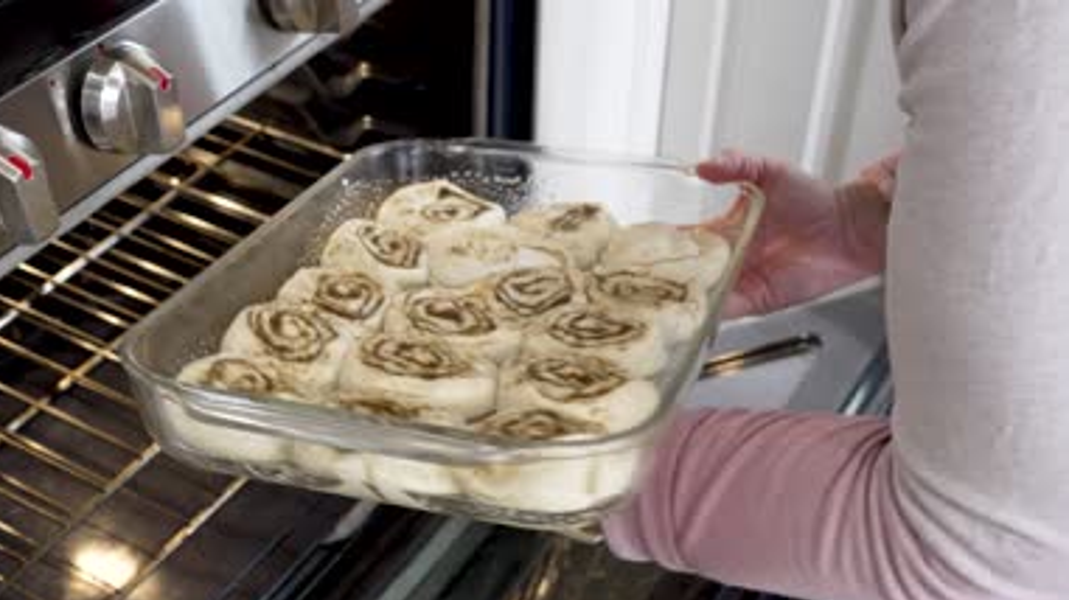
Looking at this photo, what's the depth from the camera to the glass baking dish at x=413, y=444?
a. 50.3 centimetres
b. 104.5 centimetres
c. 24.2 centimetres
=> b.
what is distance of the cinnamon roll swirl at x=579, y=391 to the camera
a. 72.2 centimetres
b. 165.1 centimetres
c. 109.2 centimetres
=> c.
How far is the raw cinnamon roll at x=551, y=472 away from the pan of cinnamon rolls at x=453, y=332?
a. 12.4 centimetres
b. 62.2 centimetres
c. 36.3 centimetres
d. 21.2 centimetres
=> a.
